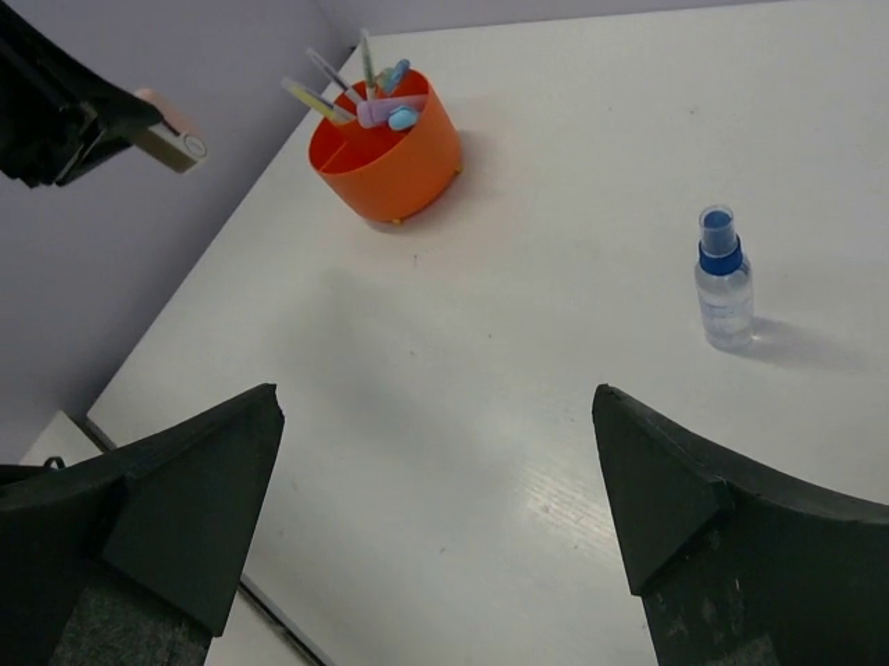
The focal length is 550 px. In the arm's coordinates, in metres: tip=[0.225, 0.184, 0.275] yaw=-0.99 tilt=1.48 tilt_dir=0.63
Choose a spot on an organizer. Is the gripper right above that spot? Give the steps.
Organizer: pixel (386, 172)
Spot straight below the gripper: (636, 566)
Error right in the image: about -0.155 m
Error up in the image: about 0.353 m
Image right, in the arm's axes = (cos(yaw), sin(yaw)) = (cos(-0.99), sin(-0.99)) = (0.549, -0.836)
Image up, in the arm's axes = (-sin(yaw), cos(yaw)) = (0.836, 0.549)
Move = error right * image right + error up * image up = -0.155 * (0.549, -0.836) + 0.353 * (0.836, 0.549) = (0.210, 0.323) m
New position = tip + move = (0.225, 0.184) + (0.210, 0.323) = (0.435, 0.507) m
Length of the move = sqrt(0.210^2 + 0.323^2) = 0.385 m
Lined up (within 0.02 m)? 0.385 >= 0.02, so no
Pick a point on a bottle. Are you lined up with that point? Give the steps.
Bottle: pixel (724, 280)
Spot straight below the gripper: (636, 566)
Error right in the image: about 0.093 m
Error up in the image: about 0.132 m
Image right, in the arm's axes = (cos(yaw), sin(yaw)) = (cos(-0.99), sin(-0.99)) = (0.549, -0.836)
Image up, in the arm's axes = (-sin(yaw), cos(yaw)) = (0.836, 0.549)
Move = error right * image right + error up * image up = 0.093 * (0.549, -0.836) + 0.132 * (0.836, 0.549) = (0.161, -0.005) m
New position = tip + move = (0.225, 0.184) + (0.161, -0.005) = (0.386, 0.179) m
Length of the move = sqrt(0.161^2 + (-0.005)^2) = 0.161 m
Lined up (within 0.02 m)? 0.161 >= 0.02, so no
